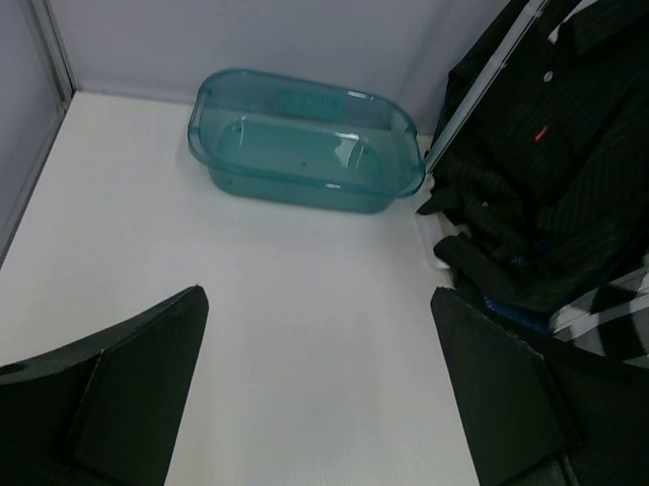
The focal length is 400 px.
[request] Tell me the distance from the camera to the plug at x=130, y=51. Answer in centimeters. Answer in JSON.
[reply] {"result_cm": null}
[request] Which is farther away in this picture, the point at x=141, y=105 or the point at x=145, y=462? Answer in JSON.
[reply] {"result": "point at x=141, y=105"}
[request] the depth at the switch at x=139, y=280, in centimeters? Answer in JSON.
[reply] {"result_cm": null}
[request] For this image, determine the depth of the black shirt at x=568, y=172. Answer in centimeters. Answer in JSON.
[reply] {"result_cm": 53.8}
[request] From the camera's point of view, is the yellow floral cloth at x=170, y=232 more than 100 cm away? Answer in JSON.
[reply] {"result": null}
